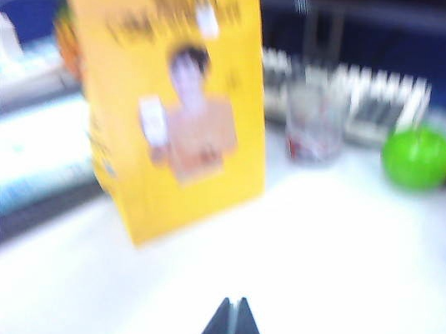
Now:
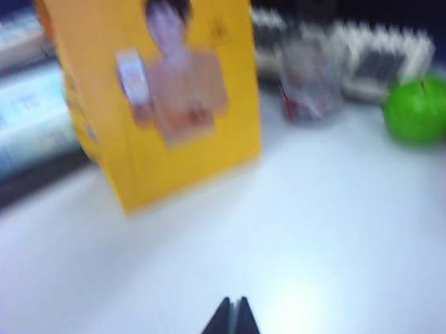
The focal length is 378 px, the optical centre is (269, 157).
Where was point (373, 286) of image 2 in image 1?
[366, 327]
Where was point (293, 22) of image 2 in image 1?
[298, 66]
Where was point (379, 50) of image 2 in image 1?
[378, 97]
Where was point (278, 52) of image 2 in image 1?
[284, 94]
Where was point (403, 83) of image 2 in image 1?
[398, 131]
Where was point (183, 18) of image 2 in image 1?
[203, 72]
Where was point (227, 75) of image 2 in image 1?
[238, 120]
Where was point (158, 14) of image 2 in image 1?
[181, 68]
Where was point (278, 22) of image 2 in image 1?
[284, 66]
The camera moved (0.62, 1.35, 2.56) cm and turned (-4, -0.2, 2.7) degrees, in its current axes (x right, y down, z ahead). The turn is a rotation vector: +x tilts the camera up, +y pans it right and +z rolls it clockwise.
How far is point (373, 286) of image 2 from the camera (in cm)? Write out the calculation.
In image 1: (366, 327)
Lens distortion: small
Corrected for the turn = (366, 327) rotated by (4, 0.2, -2.7) degrees = (372, 292)
Disparity in y = 292 - 286 = 6 px, too small to triangulate
Depth by eye ≈ 29.4 cm
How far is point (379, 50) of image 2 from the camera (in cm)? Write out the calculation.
In image 1: (378, 97)
Lens distortion: small
Corrected for the turn = (378, 97) rotated by (4, 0.2, -2.7) degrees = (377, 64)
Disparity in y = 64 - 50 = 14 px
Pixels from centre = 64 - 157 = -93 px
Depth = (focal length · move down - pixels from centre · move ahead) / disparity = (378 · 1.35 - (-93) · 2.56) / 14 = (510.3 - (-238.08)) / 14 = 748.38 / 14 = 53.5 cm
